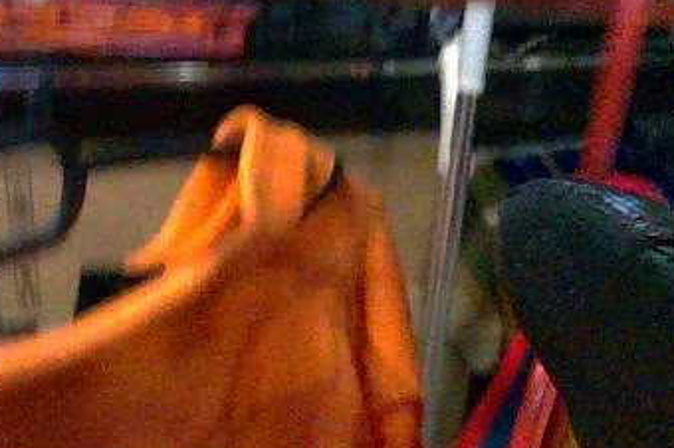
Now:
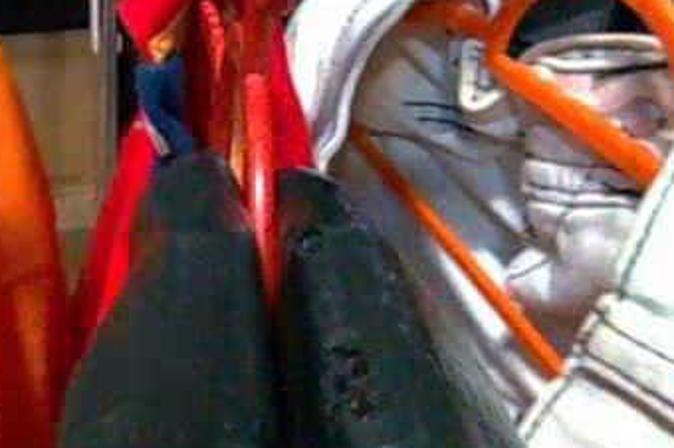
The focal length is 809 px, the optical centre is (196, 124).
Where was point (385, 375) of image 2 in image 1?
on the gripper
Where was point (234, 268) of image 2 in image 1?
on the gripper
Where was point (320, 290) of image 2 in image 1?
on the gripper
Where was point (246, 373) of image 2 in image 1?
on the gripper
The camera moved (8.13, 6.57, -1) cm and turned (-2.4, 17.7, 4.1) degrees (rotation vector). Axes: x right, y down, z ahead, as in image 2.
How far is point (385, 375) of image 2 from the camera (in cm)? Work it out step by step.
Same point in image 1: it moves with the camera, so can't triangulate
Estimated depth ~ 6.1 cm
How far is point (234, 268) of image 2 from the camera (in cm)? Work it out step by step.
Same point in image 1: it moves with the camera, so can't triangulate
Estimated depth ~ 7.1 cm
